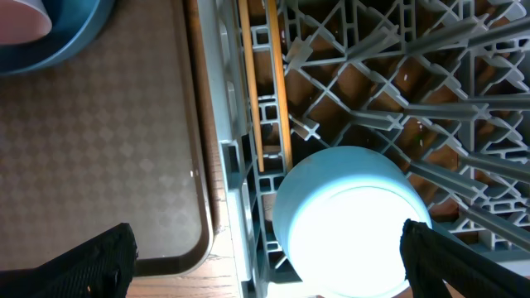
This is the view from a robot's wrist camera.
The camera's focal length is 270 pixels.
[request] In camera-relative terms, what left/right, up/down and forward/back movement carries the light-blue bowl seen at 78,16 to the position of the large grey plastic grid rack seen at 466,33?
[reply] Right: 0.296 metres, down: 0.050 metres and back: 0.078 metres
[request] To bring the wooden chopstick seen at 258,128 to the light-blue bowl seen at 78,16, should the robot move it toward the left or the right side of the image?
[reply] Left
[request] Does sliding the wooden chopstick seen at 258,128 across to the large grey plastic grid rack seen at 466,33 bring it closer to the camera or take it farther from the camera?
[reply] Closer
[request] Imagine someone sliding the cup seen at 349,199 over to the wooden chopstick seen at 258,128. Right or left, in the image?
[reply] Left
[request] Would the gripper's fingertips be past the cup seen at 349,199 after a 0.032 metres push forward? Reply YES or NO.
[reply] NO
